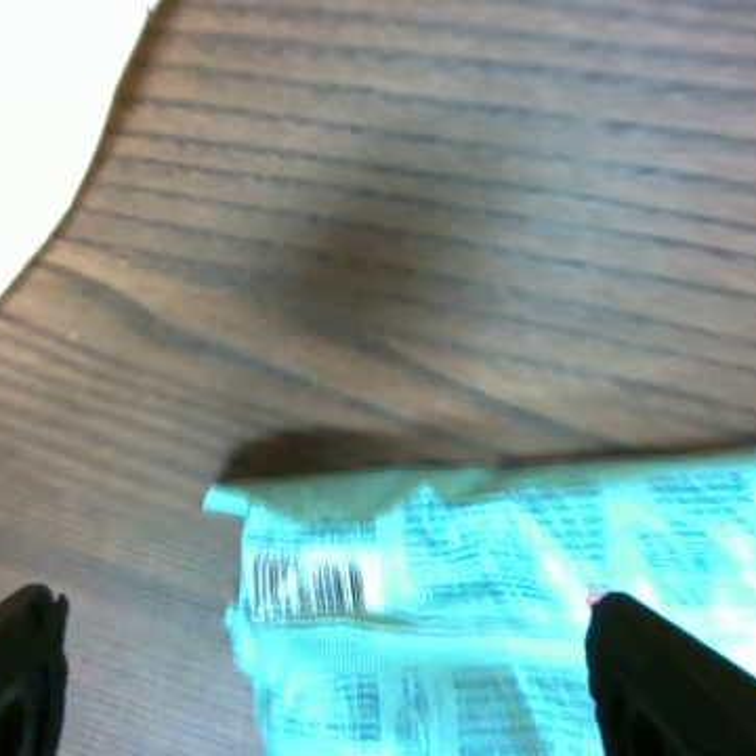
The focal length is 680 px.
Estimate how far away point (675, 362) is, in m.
0.146
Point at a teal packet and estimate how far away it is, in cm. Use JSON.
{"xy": [427, 574], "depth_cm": 13.3}
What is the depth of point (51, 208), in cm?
14.6
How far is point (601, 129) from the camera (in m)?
0.141
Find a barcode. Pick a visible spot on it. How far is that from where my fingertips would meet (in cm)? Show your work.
Where the fingertips would meet: at (342, 625), depth: about 9.5 cm
Barcode: at (301, 586), depth: about 13.5 cm
Forward = object depth - fingertip depth = 13.5 - 9.5 = 4.0 cm
Right of the fingertips: about -0.8 cm
Down from the fingertips: about 0.7 cm
Total distance = sqrt(forward^2 + right^2 + down^2) = sqrt(4.0^2 + (-0.8)^2 + 0.7^2) = 4.1 cm
